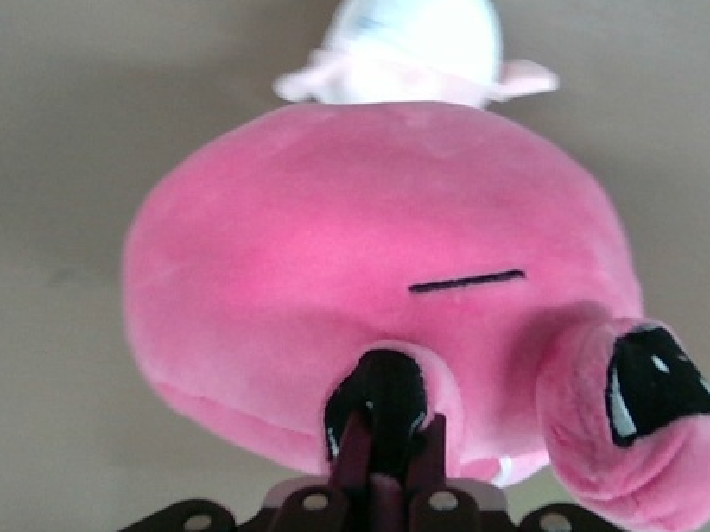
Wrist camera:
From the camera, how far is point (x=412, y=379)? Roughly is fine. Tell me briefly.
Maybe 16 centimetres.
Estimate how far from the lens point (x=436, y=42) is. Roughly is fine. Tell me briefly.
Maybe 37 centimetres.
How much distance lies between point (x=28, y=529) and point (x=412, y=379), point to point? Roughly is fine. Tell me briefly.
60 centimetres or so.
